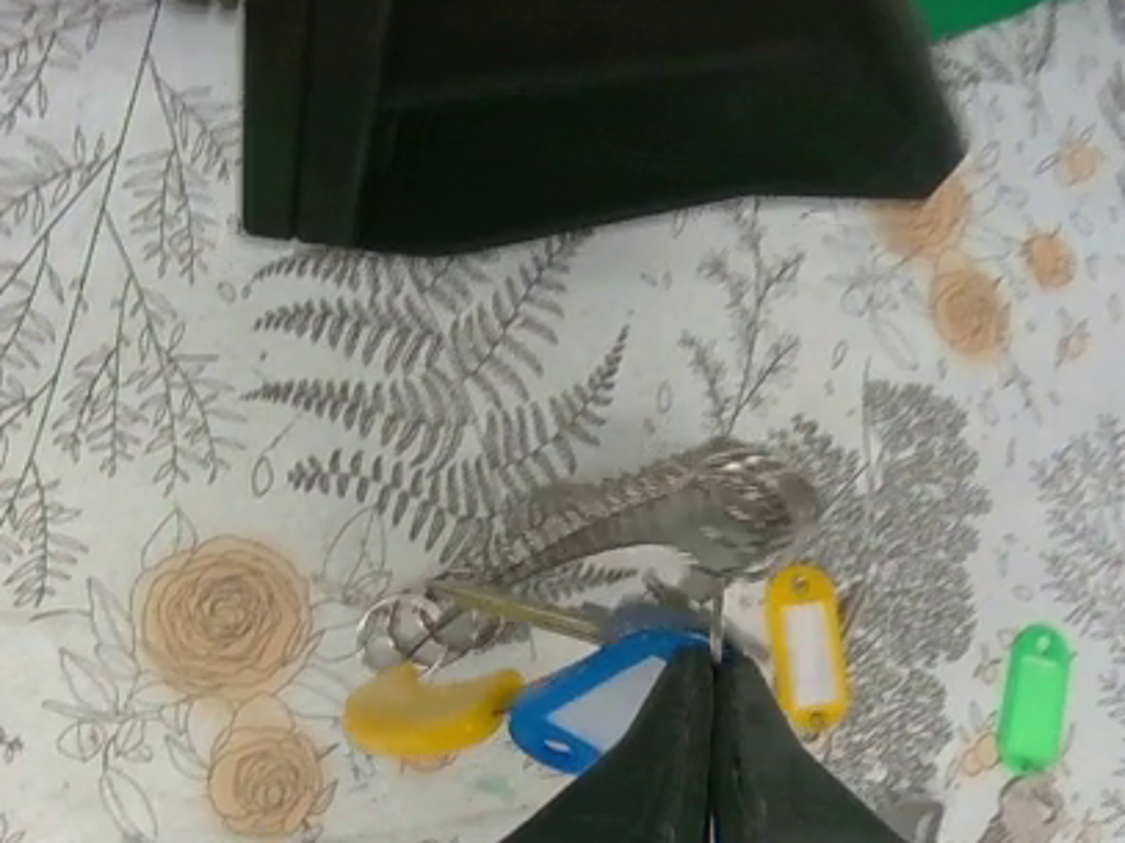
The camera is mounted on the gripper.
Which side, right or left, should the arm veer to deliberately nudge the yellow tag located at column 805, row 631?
right

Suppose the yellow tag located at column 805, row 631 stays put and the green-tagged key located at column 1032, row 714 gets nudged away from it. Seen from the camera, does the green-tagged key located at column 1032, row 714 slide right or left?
right

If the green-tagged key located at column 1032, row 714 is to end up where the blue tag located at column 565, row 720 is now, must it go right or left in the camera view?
left

